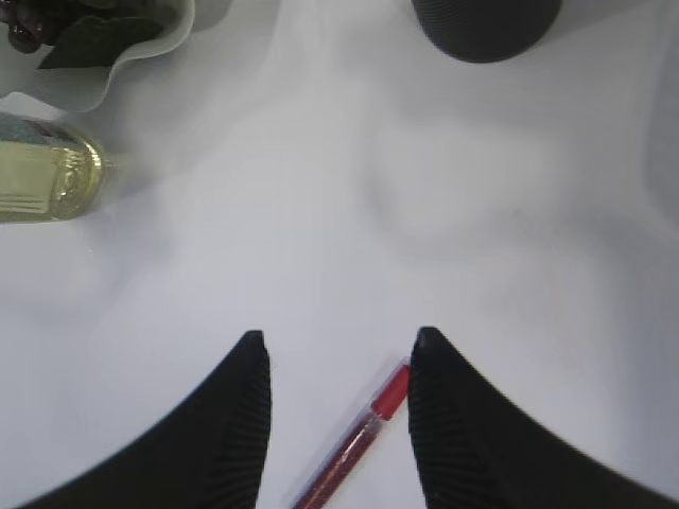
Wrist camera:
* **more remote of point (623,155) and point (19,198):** Point (19,198)
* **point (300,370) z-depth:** 13.0 in
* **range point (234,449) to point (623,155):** 10.3 in
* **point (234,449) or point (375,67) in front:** Point (234,449)
